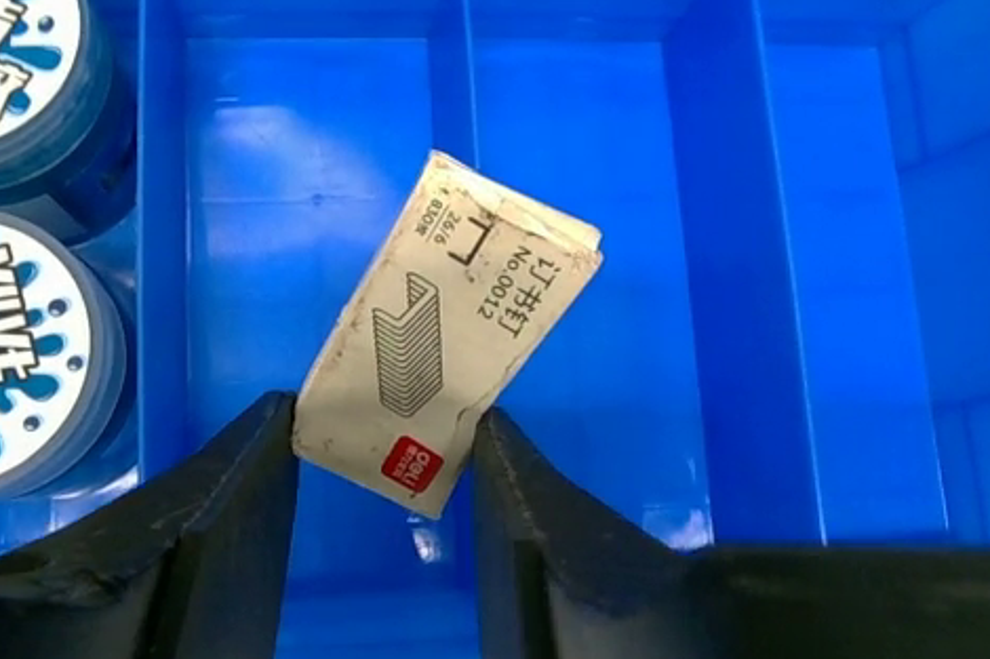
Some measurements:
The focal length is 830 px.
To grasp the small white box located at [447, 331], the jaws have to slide right.
